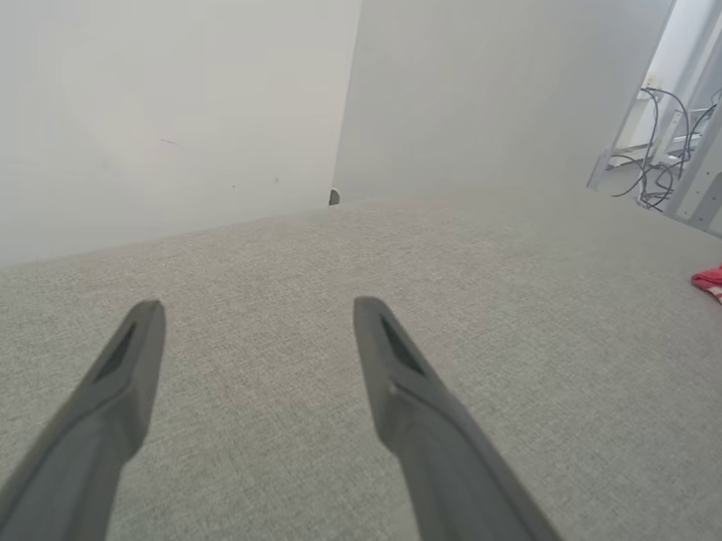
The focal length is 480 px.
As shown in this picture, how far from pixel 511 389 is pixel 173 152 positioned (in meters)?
0.42

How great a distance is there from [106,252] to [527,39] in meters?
0.74

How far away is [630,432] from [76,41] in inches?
19.53

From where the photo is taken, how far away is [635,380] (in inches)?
11.34

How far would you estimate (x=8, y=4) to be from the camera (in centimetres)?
33.3

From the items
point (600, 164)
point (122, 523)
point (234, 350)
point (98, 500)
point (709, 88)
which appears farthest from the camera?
point (709, 88)

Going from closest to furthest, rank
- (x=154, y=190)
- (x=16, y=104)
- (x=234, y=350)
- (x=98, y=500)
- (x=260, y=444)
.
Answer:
1. (x=98, y=500)
2. (x=260, y=444)
3. (x=234, y=350)
4. (x=16, y=104)
5. (x=154, y=190)

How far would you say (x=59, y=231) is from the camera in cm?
45.7

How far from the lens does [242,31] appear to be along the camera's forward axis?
1.601 ft

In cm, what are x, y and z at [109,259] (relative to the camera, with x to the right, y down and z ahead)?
(-16.6, -0.6, 29.3)

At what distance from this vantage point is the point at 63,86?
39.4 centimetres

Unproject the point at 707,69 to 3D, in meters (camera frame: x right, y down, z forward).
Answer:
(0.962, -0.566, 1.455)

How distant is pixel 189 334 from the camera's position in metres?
0.24

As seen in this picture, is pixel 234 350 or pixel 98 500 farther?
pixel 234 350

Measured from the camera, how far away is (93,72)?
40.6 cm

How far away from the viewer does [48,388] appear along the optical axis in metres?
0.19

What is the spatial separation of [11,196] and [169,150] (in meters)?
0.17

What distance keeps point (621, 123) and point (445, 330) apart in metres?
1.04

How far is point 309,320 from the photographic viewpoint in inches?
10.56

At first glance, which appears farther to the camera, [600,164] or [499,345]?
[600,164]

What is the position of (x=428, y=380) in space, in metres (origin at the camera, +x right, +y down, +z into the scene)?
(0.011, 0.018, 0.084)

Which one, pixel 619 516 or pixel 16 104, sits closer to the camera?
pixel 619 516

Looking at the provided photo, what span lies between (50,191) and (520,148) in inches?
31.24
